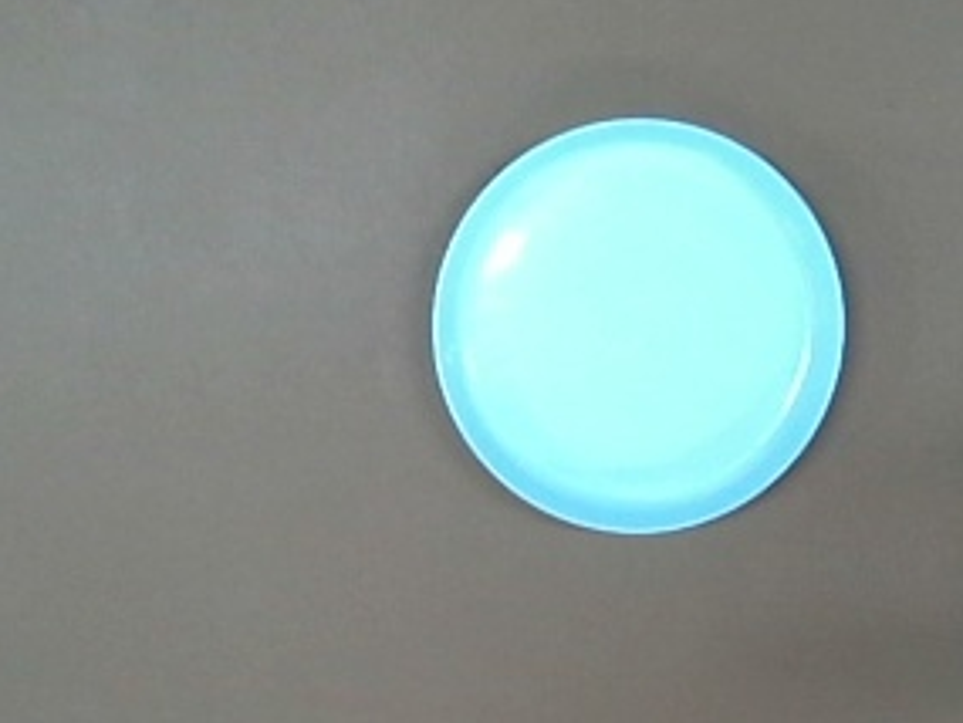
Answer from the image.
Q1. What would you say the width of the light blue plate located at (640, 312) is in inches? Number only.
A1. 7.3

